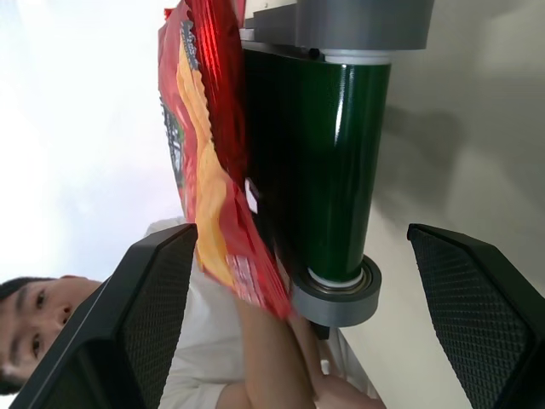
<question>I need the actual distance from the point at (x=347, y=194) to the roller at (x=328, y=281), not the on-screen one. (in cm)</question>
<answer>3.0</answer>
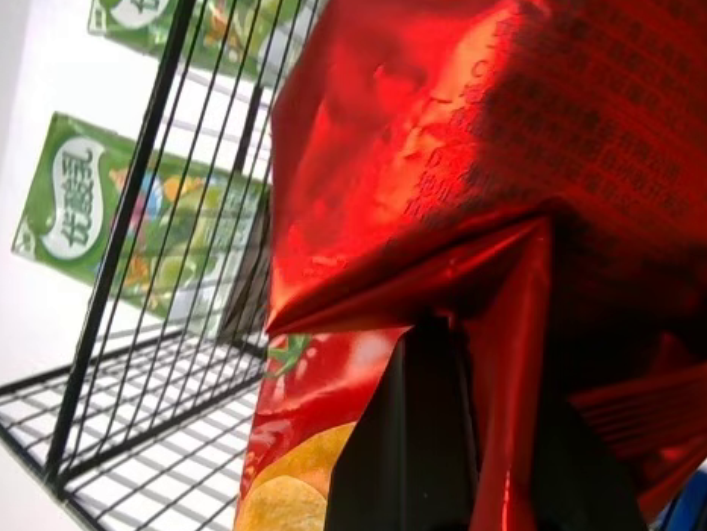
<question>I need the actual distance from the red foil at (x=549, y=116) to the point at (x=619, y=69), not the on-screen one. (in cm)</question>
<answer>1.1</answer>
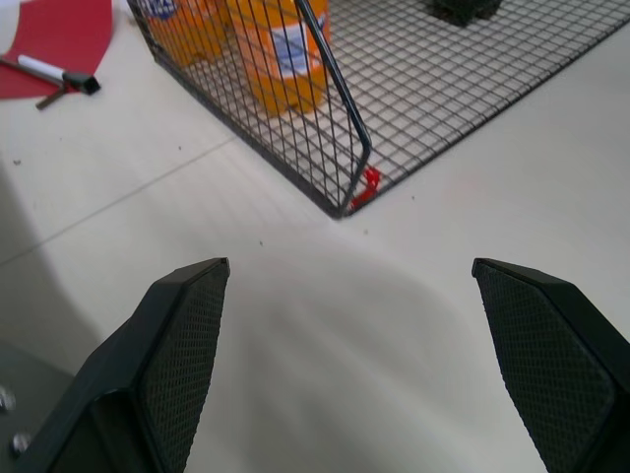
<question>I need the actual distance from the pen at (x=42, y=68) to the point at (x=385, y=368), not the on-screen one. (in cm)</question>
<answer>38.9</answer>
